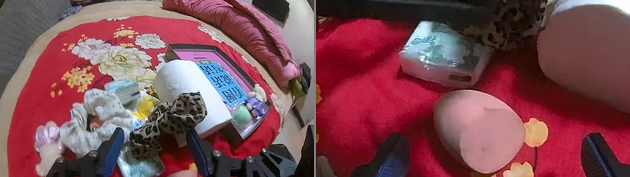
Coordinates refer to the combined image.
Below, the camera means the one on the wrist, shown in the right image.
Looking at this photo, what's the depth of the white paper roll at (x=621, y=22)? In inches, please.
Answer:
5 in
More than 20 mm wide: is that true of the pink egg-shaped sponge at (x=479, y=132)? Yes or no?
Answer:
Yes
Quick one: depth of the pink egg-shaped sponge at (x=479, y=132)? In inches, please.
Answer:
5 in
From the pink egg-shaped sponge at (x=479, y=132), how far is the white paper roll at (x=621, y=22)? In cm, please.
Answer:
9 cm
